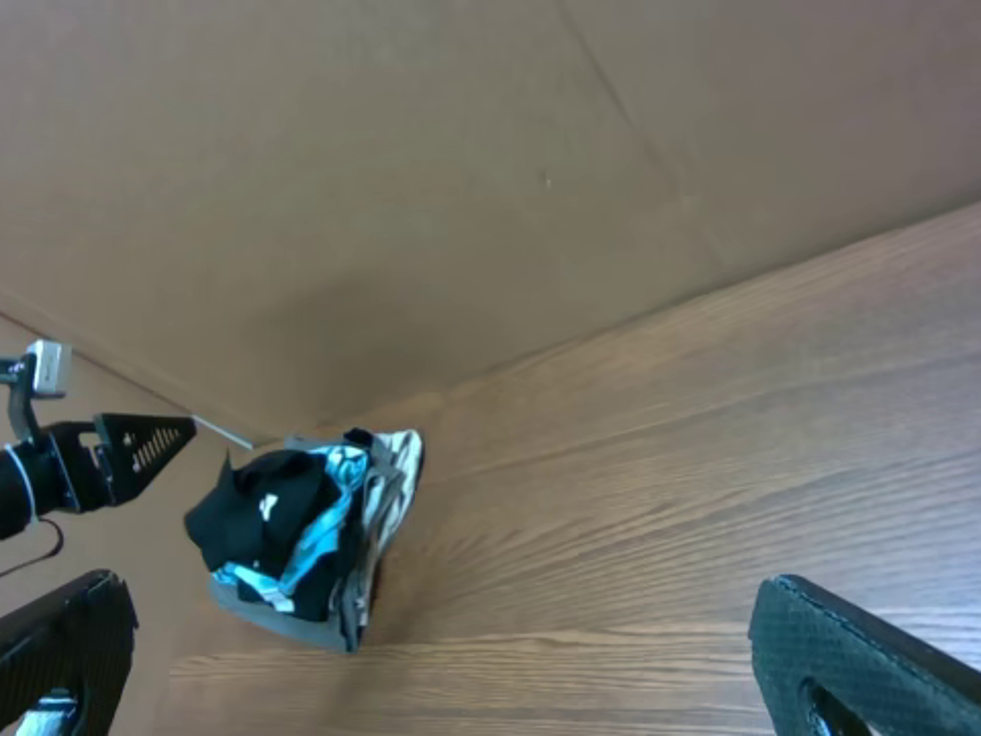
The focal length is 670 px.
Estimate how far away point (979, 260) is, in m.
0.613
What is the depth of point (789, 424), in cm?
64.4
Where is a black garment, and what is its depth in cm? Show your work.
Location: (268, 499)
Edges: (214, 570), (302, 452)
Size in the image = √((302 - 214)² + (570 - 452)²) = 147 px
Actual size ≈ 19.3 cm
Distance = focal length · actual size / size in the image = 670 · 19.3 / 147 = 88.0 cm
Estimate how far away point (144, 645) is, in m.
1.063
